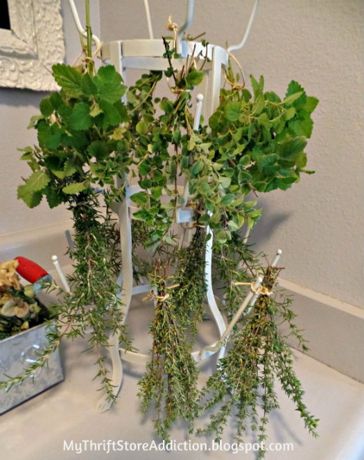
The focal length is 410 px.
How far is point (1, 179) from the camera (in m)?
0.805
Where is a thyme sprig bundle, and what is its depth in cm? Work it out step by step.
Pixel: (256, 371)
Edge pixels: (236, 439), (279, 270)
Span in the image = sqrt((279 - 236)**2 + (439 - 270)**2) = 174 px
Physical span ~ 21.8 cm
Depth = focal length * physical span / span in the image = 410 * 21.8 / 174 = 51.4 cm
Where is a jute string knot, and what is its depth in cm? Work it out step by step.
Pixel: (254, 289)
Edge pixels: (234, 282), (271, 293)
Span in the image = sqrt((271 - 234)**2 + (293 - 282)**2) = 39 px
Physical span ~ 4.5 cm
Depth = focal length * physical span / span in the image = 410 * 4.5 / 39 = 47.3 cm
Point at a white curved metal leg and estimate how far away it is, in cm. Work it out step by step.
Pixel: (211, 302)
Edge pixels: (207, 227), (211, 353)
Span in the image = sqrt((211 - 207)**2 + (353 - 227)**2) = 126 px
Physical span ~ 17.6 cm
Depth = focal length * physical span / span in the image = 410 * 17.6 / 126 = 57.3 cm
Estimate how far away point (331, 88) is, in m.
0.598
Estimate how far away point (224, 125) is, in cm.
46.1
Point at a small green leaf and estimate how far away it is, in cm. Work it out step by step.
Pixel: (109, 84)
Edge pixels: (102, 67), (115, 101)
Span in the image = sqrt((115 - 102)**2 + (101 - 67)**2) = 36 px
Physical span ~ 3.6 cm
Depth = focal length * physical span / span in the image = 410 * 3.6 / 36 = 41.0 cm
